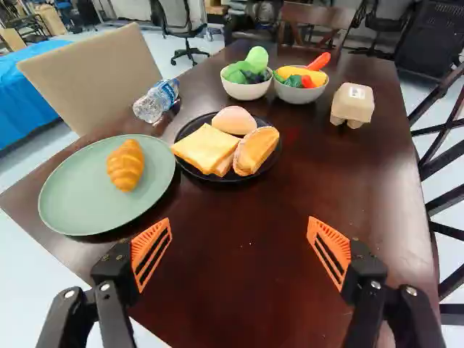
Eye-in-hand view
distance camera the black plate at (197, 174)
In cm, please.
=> 35.9 cm.
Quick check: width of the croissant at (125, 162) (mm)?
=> 84 mm.
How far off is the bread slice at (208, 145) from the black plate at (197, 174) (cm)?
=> 6.8 cm.
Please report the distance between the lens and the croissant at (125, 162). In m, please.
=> 0.339 m.
